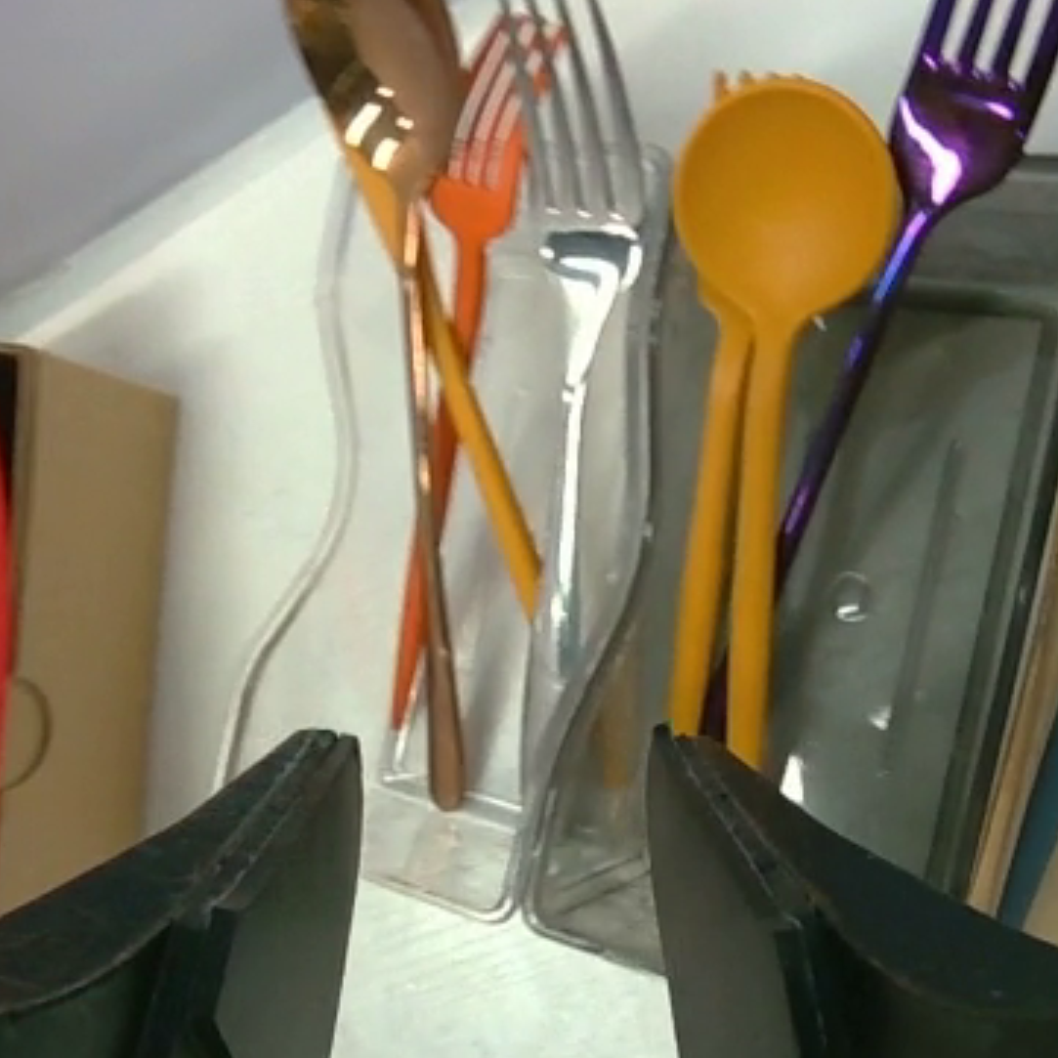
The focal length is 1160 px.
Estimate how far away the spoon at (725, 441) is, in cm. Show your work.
Real size ≈ 11.1 cm
Edge pixels: (677, 635), (814, 83)
Apparent size = √((814 - 677)² + (635 - 83)²) = 569 px
Depth = focal length · real size / apparent size = 1160 · 11.1 / 569 = 22.6 cm
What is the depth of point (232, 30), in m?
0.319
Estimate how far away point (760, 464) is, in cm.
23.4
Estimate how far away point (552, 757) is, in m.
0.252
